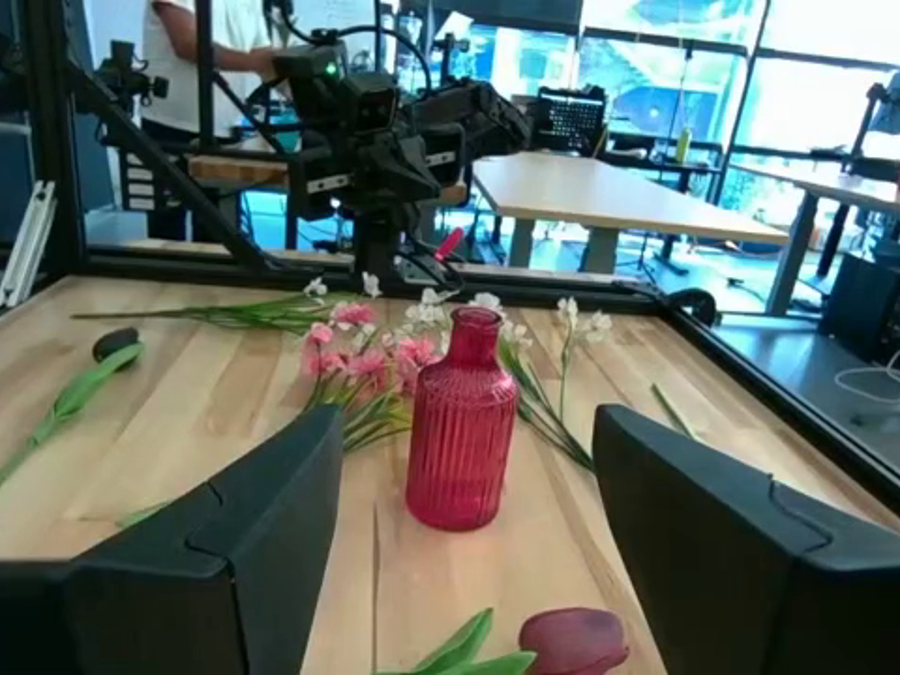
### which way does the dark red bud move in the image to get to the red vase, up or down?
Up

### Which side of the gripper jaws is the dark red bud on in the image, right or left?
Right

